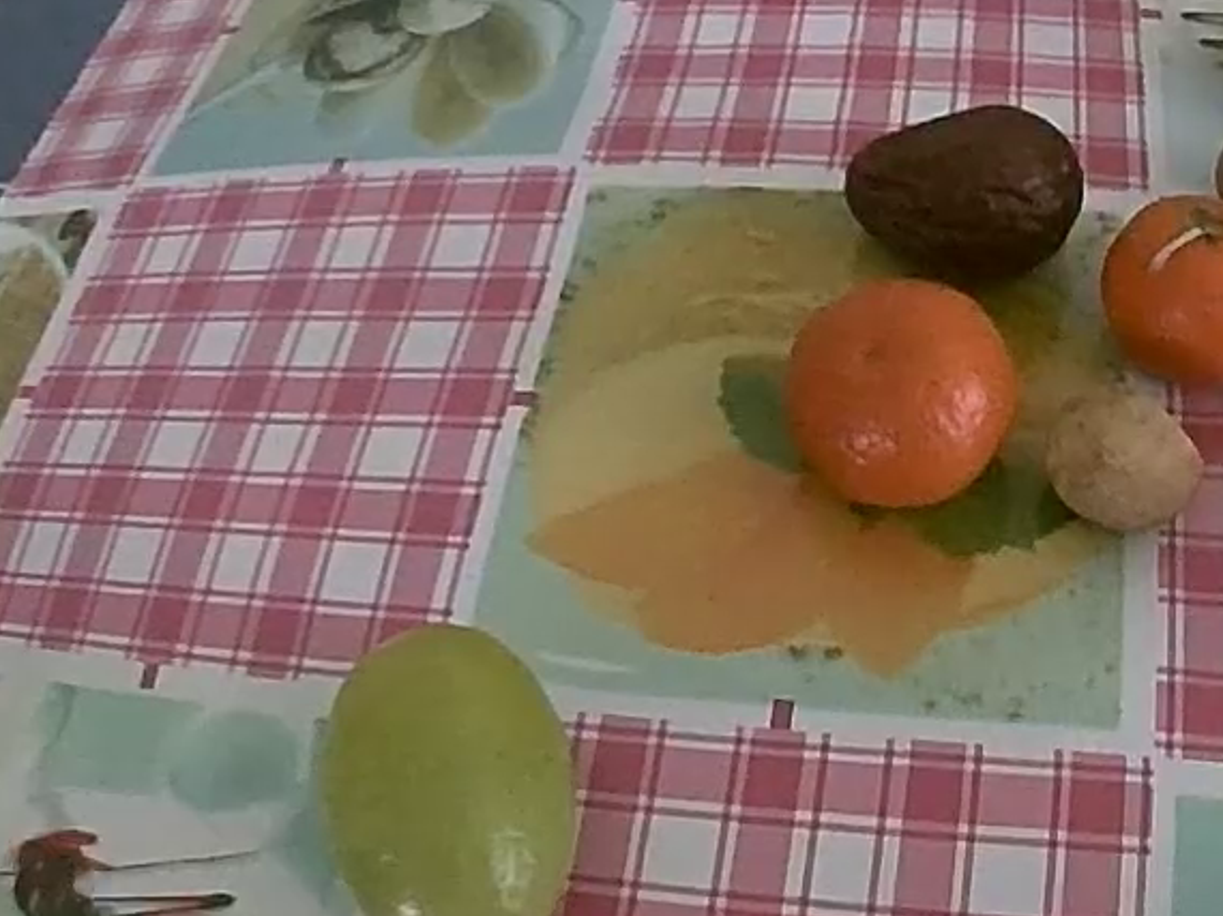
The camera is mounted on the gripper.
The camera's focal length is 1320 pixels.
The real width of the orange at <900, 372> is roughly 3.9 centimetres.
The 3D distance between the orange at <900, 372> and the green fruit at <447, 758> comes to 9.4 centimetres.
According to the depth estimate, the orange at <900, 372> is 21.2 centimetres from the camera.
